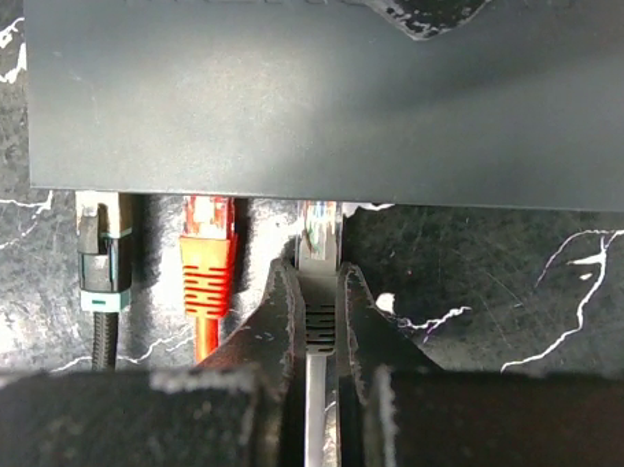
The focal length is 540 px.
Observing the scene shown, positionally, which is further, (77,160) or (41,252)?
(41,252)

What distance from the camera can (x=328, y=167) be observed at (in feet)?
0.403

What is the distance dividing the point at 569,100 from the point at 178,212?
106 mm

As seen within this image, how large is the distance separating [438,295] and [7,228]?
0.419 feet

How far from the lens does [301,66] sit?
119 mm

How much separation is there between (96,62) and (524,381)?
12.0 centimetres

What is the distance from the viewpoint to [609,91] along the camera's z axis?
11.3cm

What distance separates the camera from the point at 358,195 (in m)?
0.124

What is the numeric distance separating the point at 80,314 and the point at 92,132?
63 mm

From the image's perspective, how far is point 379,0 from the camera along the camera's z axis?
3.38 inches

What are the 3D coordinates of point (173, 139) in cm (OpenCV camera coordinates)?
(-3.2, -2.2, 12.5)

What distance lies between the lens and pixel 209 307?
146 mm

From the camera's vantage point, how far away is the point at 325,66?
0.390 feet

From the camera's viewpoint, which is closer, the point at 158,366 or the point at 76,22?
the point at 76,22

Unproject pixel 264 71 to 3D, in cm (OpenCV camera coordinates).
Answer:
(-1.1, -3.7, 12.0)

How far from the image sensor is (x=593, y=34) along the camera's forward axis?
0.111 metres

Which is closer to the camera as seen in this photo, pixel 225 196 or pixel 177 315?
pixel 225 196

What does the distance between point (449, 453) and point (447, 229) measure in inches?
4.62

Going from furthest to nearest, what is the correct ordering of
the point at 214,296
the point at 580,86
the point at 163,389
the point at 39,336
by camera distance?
the point at 39,336 > the point at 214,296 > the point at 580,86 > the point at 163,389

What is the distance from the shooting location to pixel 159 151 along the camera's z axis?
126mm

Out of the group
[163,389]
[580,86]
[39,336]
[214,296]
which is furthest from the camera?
[39,336]

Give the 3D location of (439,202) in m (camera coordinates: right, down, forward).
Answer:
(0.029, -0.007, 0.122)
